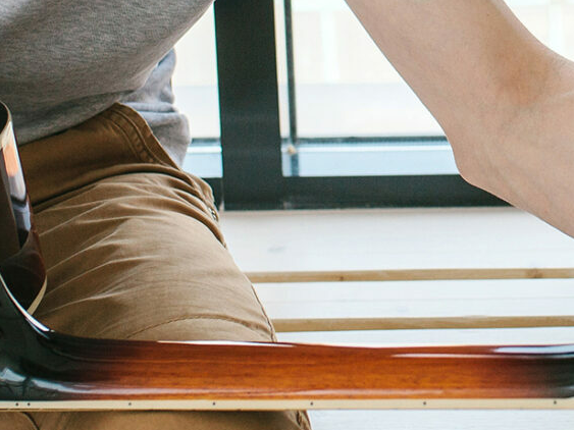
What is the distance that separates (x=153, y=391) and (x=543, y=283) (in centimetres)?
75

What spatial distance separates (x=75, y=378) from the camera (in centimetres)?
101

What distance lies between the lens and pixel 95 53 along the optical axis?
4.42ft

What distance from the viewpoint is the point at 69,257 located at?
50.4 inches

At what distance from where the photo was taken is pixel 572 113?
126 centimetres

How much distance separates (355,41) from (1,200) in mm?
947

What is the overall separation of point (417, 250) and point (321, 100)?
33cm

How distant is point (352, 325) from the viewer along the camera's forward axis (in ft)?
5.05

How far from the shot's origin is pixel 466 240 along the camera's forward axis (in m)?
1.81

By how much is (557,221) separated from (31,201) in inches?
17.5

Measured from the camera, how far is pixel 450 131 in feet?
4.21

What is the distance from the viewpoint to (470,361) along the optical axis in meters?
0.90

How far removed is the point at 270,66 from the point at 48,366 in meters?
0.97

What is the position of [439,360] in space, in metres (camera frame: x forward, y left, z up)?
(0.91, -0.09, -0.09)

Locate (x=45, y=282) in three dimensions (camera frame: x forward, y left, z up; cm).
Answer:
(119, 17, -5)

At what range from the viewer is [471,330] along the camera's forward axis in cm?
151

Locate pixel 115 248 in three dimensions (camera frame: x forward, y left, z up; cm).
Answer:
(127, 13, -3)

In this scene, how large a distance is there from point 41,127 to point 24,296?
0.27 m
